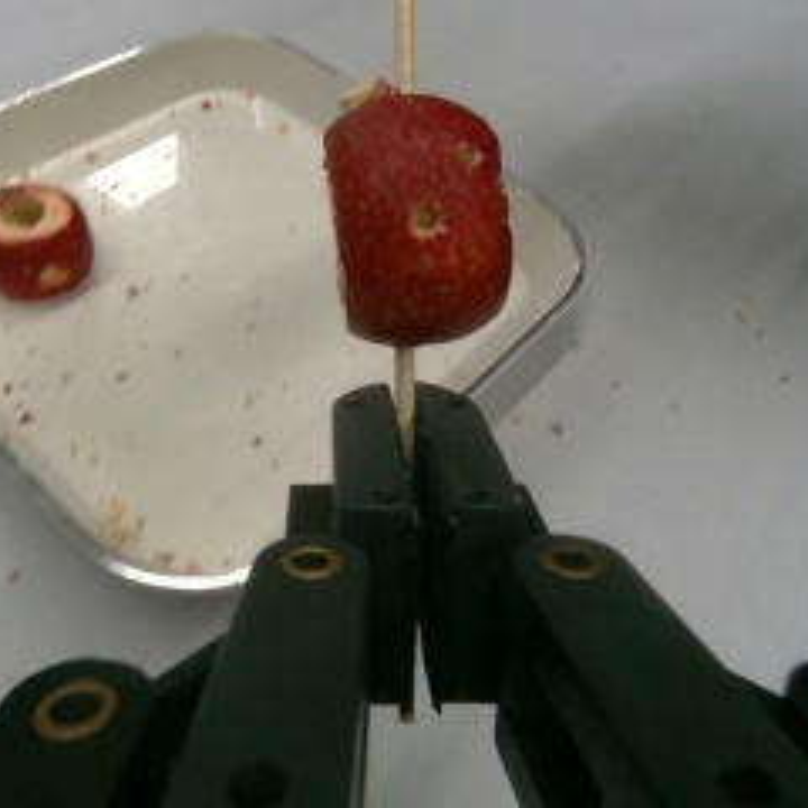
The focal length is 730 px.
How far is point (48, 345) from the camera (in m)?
0.173
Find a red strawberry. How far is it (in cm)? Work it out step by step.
Position in the image: (409, 143)
Edges: (406, 95), (435, 343)
Size in the image = √((435 - 406)² + (343 - 95)²) = 250 px
Actual size ≈ 2.8 cm
Distance = focal length · actual size / size in the image = 730 · 2.8 / 250 = 8.2 cm
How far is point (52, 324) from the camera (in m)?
0.177
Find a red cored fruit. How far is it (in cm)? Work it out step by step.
Position in the image: (28, 230)
Edges: (3, 189), (56, 294)
Size in the image = √((56 - 3)² + (294 - 189)²) = 118 px
Actual size ≈ 2.9 cm
Distance = focal length · actual size / size in the image = 730 · 2.9 / 118 = 17.9 cm
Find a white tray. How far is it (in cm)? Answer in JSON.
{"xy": [153, 385], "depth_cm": 16.9}
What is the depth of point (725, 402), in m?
0.190
